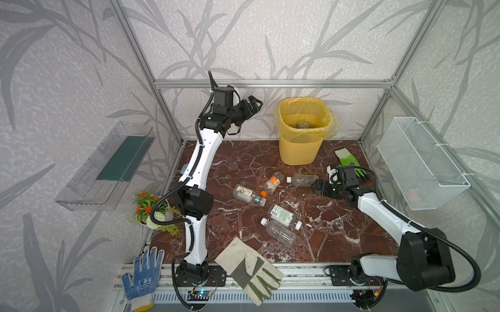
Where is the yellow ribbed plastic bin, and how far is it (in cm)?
(303, 122), 107.8 cm
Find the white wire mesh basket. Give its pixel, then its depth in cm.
(426, 176), 65.1 cm
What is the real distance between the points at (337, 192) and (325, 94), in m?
0.566
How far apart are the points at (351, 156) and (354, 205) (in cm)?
56.6
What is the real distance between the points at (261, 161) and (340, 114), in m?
0.554
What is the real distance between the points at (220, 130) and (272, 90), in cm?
55.1
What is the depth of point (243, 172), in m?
1.084
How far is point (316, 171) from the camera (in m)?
1.090
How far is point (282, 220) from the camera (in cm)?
85.8
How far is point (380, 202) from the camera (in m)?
0.561
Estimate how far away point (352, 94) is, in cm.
105.0
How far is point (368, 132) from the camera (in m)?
1.207
